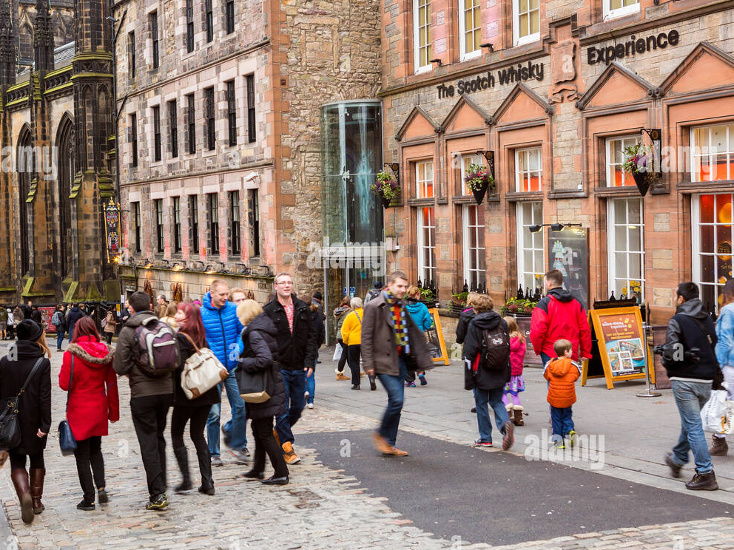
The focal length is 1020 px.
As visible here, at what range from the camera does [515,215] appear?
20147 millimetres

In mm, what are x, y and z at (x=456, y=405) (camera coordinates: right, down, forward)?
(1268, 1843, 14423)

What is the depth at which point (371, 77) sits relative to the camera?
27345 mm

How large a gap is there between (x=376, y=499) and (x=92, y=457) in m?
2.51

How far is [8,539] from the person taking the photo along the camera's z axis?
25.4ft

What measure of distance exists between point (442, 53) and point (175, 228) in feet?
48.6

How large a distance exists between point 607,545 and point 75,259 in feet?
143

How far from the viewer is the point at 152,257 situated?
36179 mm

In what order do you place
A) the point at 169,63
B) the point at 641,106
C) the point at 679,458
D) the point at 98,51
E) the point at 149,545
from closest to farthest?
the point at 149,545, the point at 679,458, the point at 641,106, the point at 169,63, the point at 98,51

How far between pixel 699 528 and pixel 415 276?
16.4 metres

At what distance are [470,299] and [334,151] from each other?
51.1ft

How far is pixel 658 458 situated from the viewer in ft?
32.9

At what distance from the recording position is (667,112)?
1602 cm

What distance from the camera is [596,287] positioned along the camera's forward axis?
1772cm

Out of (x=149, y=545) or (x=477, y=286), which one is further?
(x=477, y=286)

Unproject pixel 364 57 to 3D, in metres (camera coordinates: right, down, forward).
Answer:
(-0.07, -5.81, 27.37)

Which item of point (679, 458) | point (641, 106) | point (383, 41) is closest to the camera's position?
point (679, 458)

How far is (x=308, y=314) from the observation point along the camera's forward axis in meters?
10.2

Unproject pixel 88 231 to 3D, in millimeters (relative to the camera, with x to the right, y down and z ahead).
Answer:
(-12656, -1967, 46227)

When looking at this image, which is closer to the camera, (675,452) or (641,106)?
(675,452)

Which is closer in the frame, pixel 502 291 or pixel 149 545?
pixel 149 545

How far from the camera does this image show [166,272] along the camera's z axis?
1366 inches

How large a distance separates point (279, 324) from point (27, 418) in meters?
2.67
